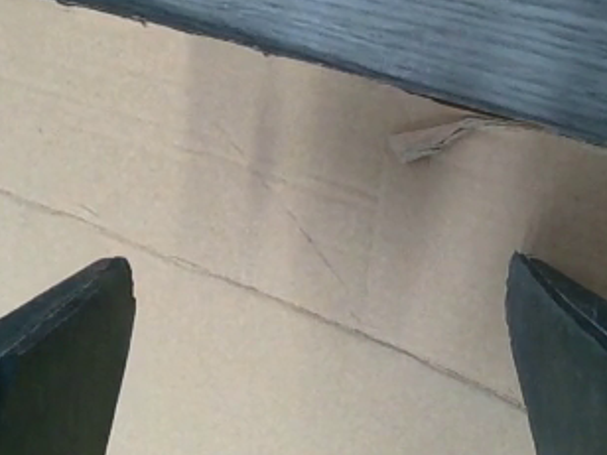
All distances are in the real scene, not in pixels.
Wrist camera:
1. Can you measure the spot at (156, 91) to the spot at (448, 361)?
4 inches
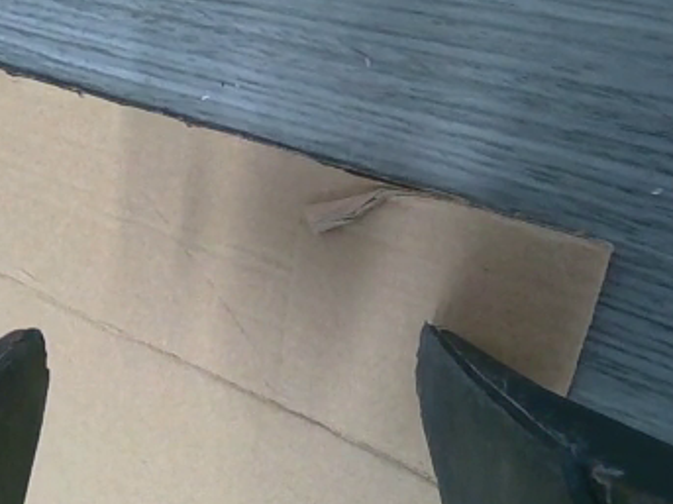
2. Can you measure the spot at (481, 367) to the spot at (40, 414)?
3 inches
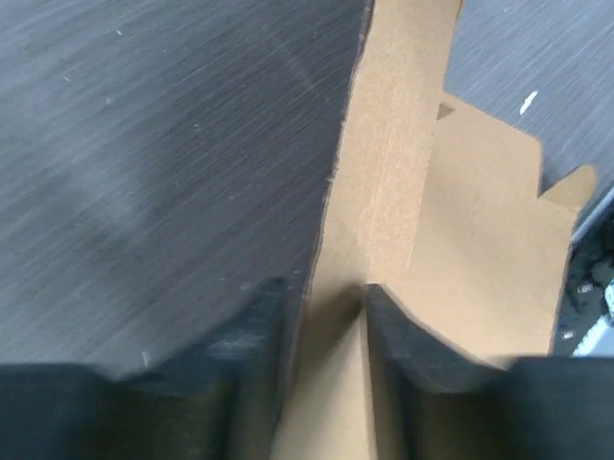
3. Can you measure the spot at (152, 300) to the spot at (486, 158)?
12 inches
